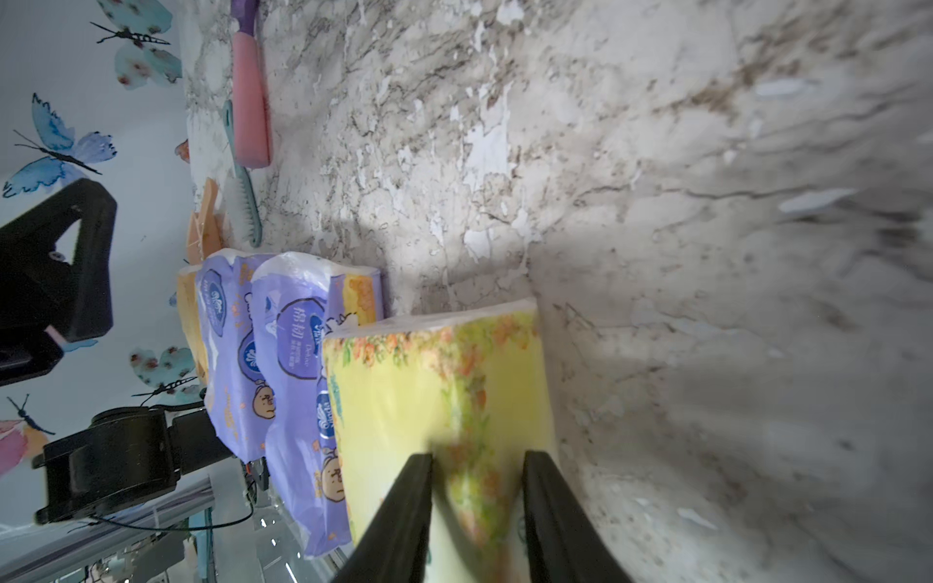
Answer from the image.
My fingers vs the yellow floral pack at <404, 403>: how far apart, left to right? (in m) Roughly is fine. left: 0.02 m
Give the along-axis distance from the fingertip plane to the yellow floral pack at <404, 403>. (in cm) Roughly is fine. 1 cm
